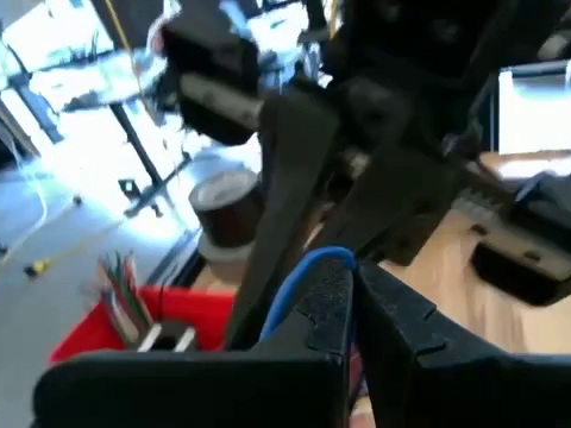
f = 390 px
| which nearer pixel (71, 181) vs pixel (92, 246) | pixel (92, 246) |
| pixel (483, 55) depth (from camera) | 13.3 cm |
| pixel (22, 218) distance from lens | 312.1 cm |
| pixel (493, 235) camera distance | 16.0 cm |
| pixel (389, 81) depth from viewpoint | 14.8 cm |
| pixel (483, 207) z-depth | 15.1 cm |
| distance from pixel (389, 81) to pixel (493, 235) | 8.0 cm |
